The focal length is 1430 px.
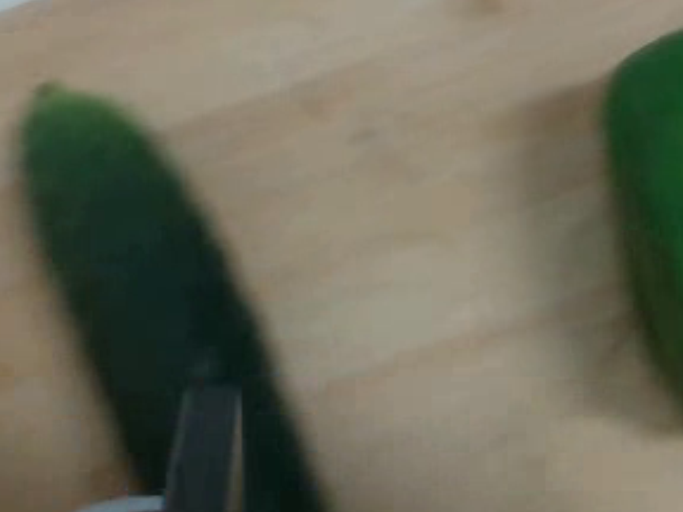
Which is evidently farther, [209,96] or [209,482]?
[209,96]

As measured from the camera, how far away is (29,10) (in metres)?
0.348

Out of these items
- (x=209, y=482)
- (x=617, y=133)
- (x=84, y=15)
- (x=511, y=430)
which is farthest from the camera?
(x=84, y=15)

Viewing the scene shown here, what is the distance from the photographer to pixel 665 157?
0.276m

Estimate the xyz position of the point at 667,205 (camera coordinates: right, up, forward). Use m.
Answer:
(0.062, 0.010, 0.273)

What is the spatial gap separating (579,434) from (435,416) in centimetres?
3.2

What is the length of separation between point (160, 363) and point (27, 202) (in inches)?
1.95

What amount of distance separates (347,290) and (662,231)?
0.267 feet

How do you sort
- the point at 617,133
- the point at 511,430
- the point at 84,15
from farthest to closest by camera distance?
the point at 84,15, the point at 511,430, the point at 617,133

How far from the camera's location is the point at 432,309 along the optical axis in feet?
1.067

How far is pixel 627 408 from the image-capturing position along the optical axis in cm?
31.8

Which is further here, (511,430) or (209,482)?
(511,430)

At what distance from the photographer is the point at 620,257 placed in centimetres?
32.6

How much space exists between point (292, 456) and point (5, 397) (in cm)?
7.6

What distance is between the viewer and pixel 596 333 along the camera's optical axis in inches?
12.68

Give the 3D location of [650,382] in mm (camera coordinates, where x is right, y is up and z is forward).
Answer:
(68, -28, 319)

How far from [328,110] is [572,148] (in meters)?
0.058

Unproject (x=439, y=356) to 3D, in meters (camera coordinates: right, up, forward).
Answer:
(0.022, -0.023, 0.323)

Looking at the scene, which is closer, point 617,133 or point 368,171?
point 617,133

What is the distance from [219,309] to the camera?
294 mm

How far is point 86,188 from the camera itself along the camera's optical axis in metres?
0.302

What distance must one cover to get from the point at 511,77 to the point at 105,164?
9.9cm

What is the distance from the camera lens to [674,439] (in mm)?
316
